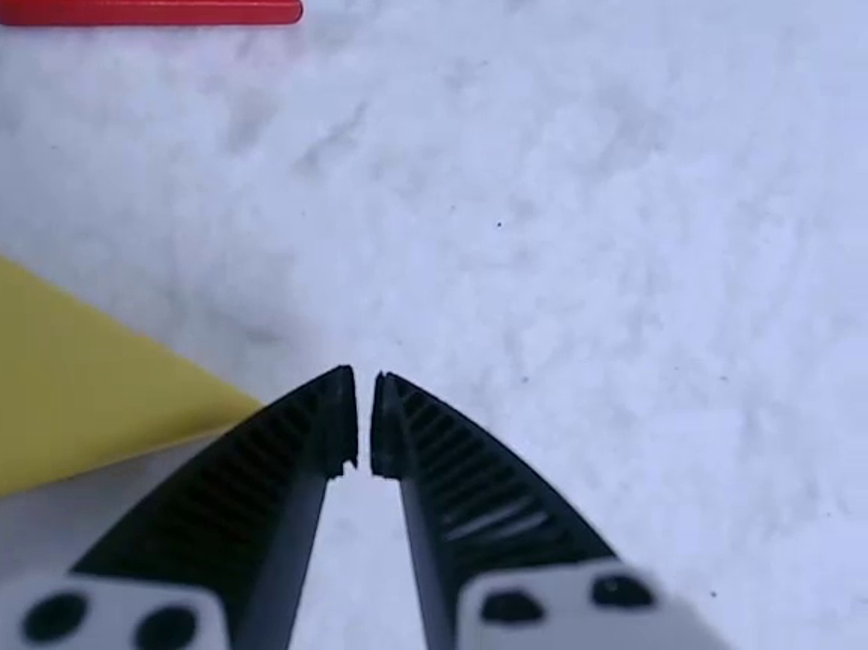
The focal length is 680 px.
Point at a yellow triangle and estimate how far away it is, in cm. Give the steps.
Position in the image: (26, 373)
Endpoints: (26, 270), (84, 471)
Size in pixels = √((84 - 26)² + (471 - 270)²) = 209 px
Real size ≈ 4.1 cm
Distance from the camera = focal length · real size / size in pixels = 680 · 4.1 / 209 = 13.3 cm
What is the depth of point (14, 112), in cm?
14.7
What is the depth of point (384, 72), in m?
0.177
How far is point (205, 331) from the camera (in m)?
0.148
